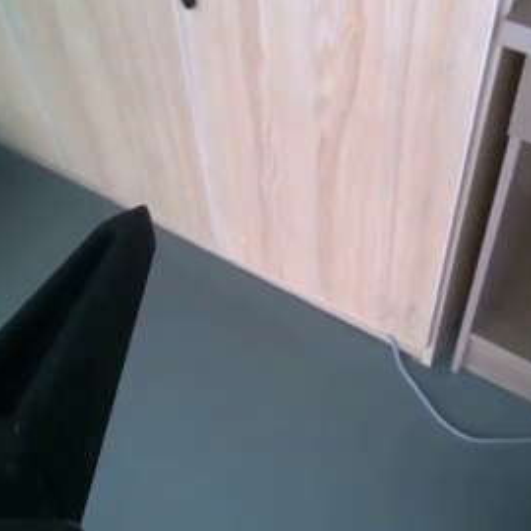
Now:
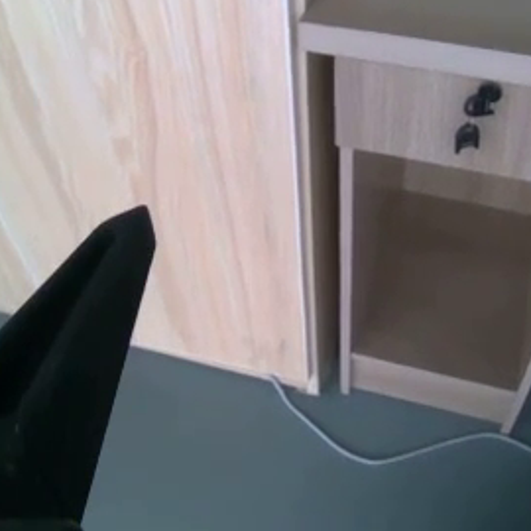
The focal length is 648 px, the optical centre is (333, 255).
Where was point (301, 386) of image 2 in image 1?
[417, 354]
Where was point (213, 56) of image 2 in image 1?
[421, 38]
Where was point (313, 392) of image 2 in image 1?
[426, 362]
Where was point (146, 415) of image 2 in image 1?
[275, 347]
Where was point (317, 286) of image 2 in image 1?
[457, 261]
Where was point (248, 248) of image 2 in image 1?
[404, 214]
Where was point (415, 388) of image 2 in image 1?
[522, 381]
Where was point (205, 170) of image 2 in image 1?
[386, 136]
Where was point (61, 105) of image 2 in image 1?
[281, 60]
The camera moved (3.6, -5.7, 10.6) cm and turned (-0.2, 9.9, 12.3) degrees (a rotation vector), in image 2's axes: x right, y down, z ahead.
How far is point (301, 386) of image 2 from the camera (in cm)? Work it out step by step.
In image 1: (417, 354)
Lens distortion: small
With the camera's turn undone = (417, 354) rotated by (0.2, -9.9, -12.3) degrees = (324, 343)
Shift in y = 343 - 386 = -43 px
Pixels from centre = 343 - 255 = 88 px
Depth = (focal length * move down - pixels from centre * move ahead) / shift = (648 * (-5.7) - 88 * 10.6) / (-43) = (-3693.6 - 932.8) / (-43) = -4626.4 / (-43) = 107.6 cm
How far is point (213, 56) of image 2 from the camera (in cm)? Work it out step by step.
In image 1: (421, 38)
Lens distortion: small
With the camera's turn undone = (421, 38) rotated by (0.2, -9.9, -12.3) degrees = (261, 34)
Shift in x = 261 - 213 = 48 px
Pixels from centre = 261 - 333 = -72 px
Depth = (focal length * move right - pixels from centre * move ahead) / shift = (648 * 3.6 - (-72) * 10.6) / 48 = (2332.8 - (-763.2)) / 48 = 3096 / 48 = 64.5 cm
